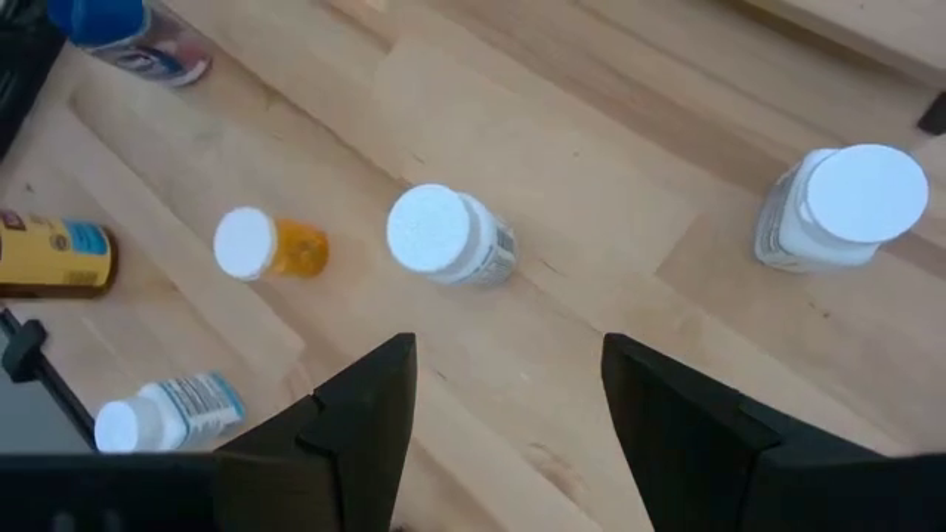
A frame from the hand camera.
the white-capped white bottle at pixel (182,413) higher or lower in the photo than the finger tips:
Lower
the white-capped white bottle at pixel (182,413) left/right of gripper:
Left
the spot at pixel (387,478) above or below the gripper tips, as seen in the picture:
Below
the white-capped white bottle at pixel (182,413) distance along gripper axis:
17.5 centimeters
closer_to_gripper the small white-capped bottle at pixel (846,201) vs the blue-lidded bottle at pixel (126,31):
The small white-capped bottle
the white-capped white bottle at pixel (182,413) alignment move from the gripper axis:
20.7 centimeters left; 15.2 centimeters down
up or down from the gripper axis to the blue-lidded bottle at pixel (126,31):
Up
